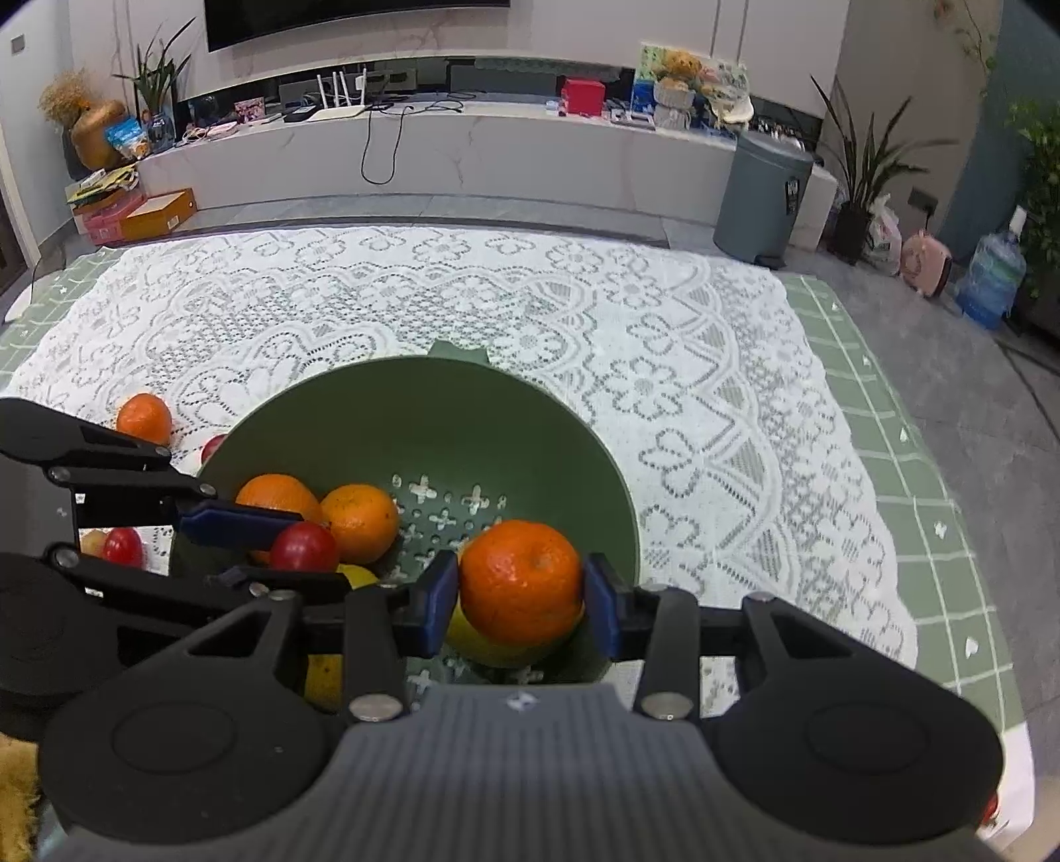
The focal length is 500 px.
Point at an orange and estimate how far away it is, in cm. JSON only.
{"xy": [521, 573], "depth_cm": 12.9}
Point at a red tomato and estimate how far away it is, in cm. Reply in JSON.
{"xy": [303, 546], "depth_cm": 17.6}
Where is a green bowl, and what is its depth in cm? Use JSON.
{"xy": [469, 447], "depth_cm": 27.3}
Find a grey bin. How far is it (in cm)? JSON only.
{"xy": [770, 172], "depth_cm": 115.3}
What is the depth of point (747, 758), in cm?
4.5
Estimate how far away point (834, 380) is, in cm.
39.0
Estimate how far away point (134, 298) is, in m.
0.446
